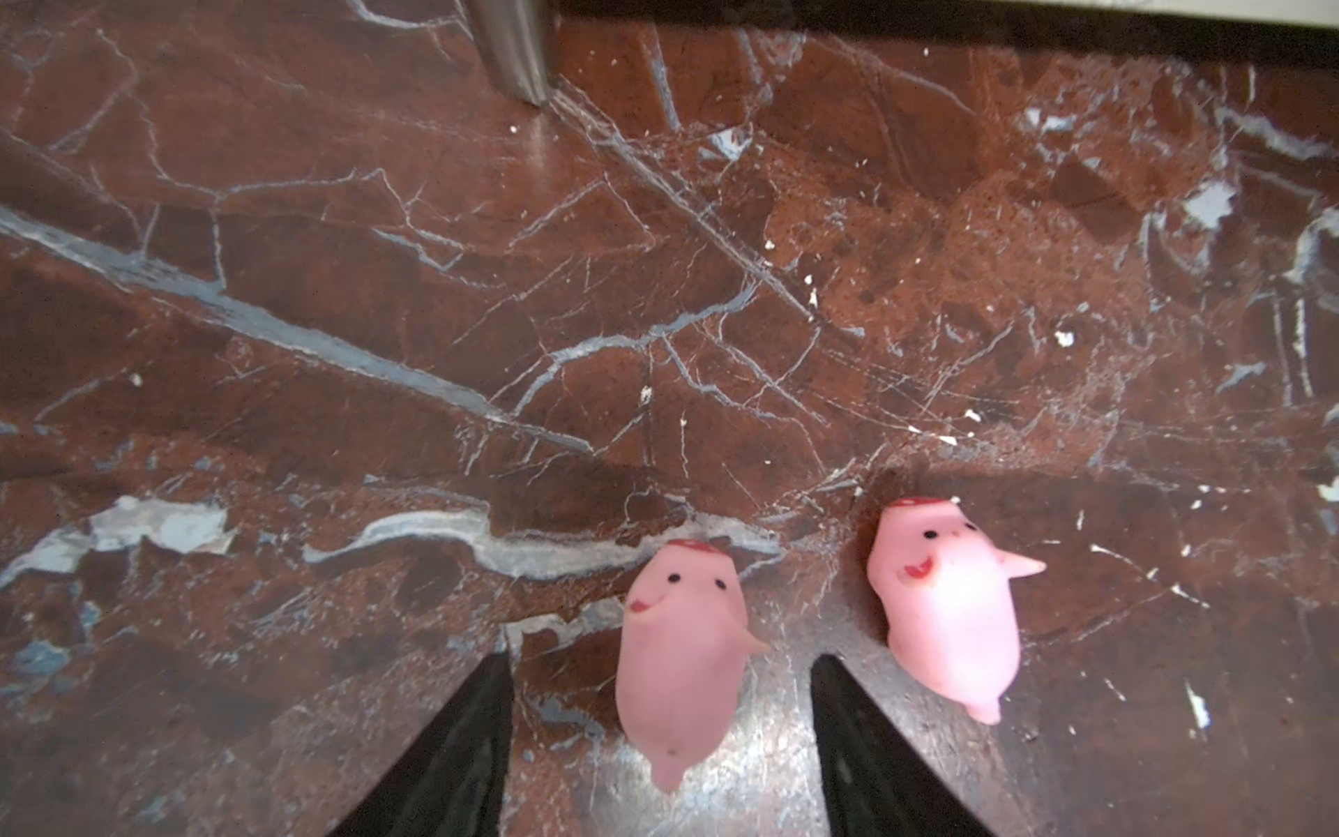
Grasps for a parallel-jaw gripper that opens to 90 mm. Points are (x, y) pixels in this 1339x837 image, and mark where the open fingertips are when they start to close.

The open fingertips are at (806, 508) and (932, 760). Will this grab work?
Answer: No

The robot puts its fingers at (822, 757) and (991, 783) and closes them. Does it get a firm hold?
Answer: No

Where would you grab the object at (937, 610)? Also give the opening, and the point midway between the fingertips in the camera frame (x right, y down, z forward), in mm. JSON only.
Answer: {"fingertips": [[824, 476], [1026, 694]], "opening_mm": 81, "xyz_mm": [73, 44, 132]}

